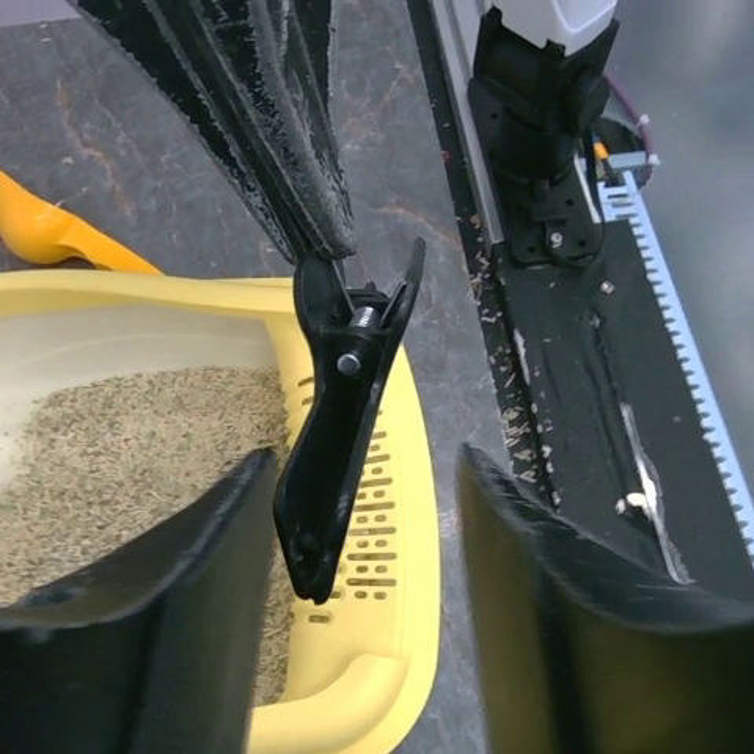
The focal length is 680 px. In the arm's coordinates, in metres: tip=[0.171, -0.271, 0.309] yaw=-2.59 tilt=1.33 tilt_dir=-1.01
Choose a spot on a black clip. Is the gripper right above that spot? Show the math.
Black clip: at (336, 454)
Where the gripper would land: (367, 463)
Offset right in the picture ≈ -0.003 m
Offset up in the picture ≈ -0.009 m
Picture right, in the arm's axes = (cos(yaw), sin(yaw)) = (cos(-2.59), sin(-2.59)) = (-0.852, -0.524)
Picture up, in the arm's axes = (-sin(yaw), cos(yaw)) = (0.524, -0.852)
Move = offset right × picture right + offset up × picture up = -0.003 × (-0.852, -0.524) + (-0.009) × (0.524, -0.852) = (-0.002, 0.009) m
Target = tip + move = (0.171, -0.271) + (-0.002, 0.009) = (0.169, -0.262) m
Length of the move = √((-0.002)² + 0.009²) = 0.009 m
Lined up (within 0.02 m)? 0.009 < 0.02, so yes
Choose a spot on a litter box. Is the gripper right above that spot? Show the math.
Litter box: at (13, 296)
Where the gripper would land: (367, 463)
Offset right in the picture ≈ -0.206 m
Offset up in the picture ≈ 0.156 m
Picture right, in the arm's axes = (cos(yaw), sin(yaw)) = (cos(-2.59), sin(-2.59)) = (-0.852, -0.524)
Picture up, in the arm's axes = (-sin(yaw), cos(yaw)) = (0.524, -0.852)
Move = offset right × picture right + offset up × picture up = -0.206 × (-0.852, -0.524) + 0.156 × (0.524, -0.852) = (0.257, -0.025) m
Target = tip + move = (0.171, -0.271) + (0.257, -0.025) = (0.428, -0.296) m
Length of the move = √(0.257² + (-0.025)²) = 0.258 m
Lined up (within 0.02 m)? 0.258 ≥ 0.02, so no
